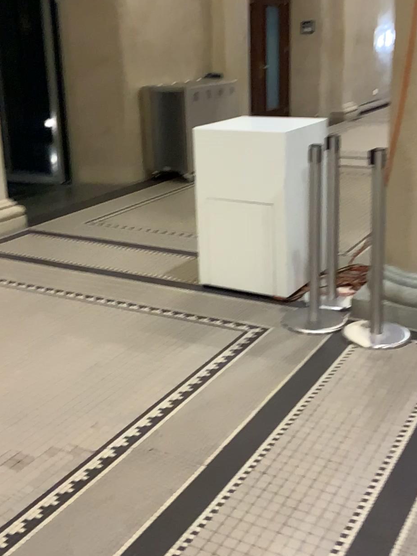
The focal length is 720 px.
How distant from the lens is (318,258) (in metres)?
4.30

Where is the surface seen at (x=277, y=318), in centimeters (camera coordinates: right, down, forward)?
(37, 22, 392)

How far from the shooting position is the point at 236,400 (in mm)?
3089

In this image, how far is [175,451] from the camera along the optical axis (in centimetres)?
275

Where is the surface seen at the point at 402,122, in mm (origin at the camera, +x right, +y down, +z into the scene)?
(958, -765, 3499)

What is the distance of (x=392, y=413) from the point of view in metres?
2.93

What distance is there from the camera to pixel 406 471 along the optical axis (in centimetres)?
257

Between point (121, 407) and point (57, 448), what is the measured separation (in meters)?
0.36

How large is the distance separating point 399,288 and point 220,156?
1.28 metres

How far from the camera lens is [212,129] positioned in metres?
4.16

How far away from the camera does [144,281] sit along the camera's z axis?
4.52 metres

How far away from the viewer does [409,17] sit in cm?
342

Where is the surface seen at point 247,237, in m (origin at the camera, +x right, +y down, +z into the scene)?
(0.22, -0.24, 4.22)

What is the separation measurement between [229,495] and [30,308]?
2053 mm

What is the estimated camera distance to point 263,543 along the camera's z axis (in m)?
2.26
